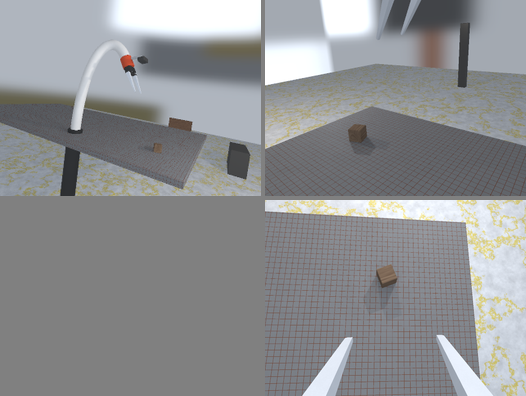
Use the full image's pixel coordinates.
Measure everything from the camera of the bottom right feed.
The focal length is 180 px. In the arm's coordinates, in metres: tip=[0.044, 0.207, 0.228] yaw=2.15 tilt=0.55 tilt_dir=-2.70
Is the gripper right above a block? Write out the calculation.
Block: at (386, 276)
Spot straight below the gripper: (384, 338)
Gap right in the picture ≈ 0.005 m
Gap up in the picture ≈ 0.147 m
Picture right, in the arm's axes = (cos(yaw), sin(yaw)) = (cos(2.15), sin(2.15)) = (-0.547, 0.837)
Picture up, in the arm's axes = (-sin(yaw), cos(yaw)) = (-0.837, -0.547)
Move = gap right × picture right + gap up × picture up = 0.005 × (-0.547, 0.837) + 0.147 × (-0.837, -0.547) = (-0.126, -0.076) m
Target = tip + move = (0.044, 0.207) + (-0.126, -0.076) = (-0.082, 0.131) m
Length of the move = √((-0.126)² + (-0.076)²) = 0.147 m
Lined up (within 0.02 m)? 0.147 ≥ 0.02, so no
